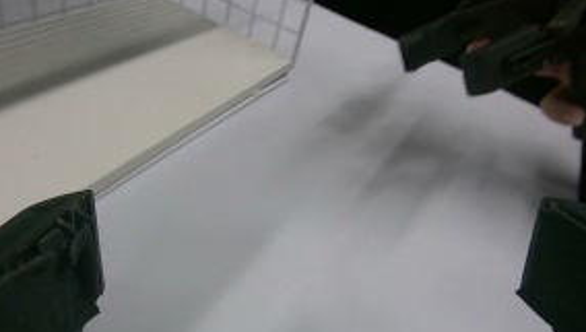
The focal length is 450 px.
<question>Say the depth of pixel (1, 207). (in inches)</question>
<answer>7.8 in</answer>
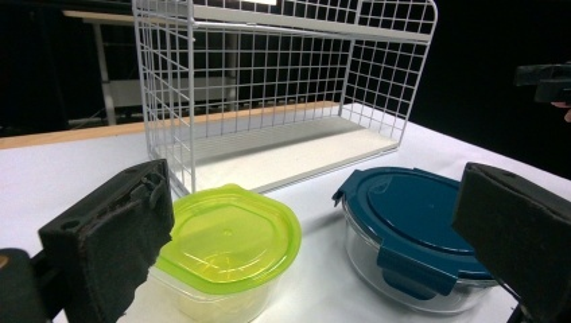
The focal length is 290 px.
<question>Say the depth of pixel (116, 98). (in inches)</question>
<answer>65.7 in</answer>
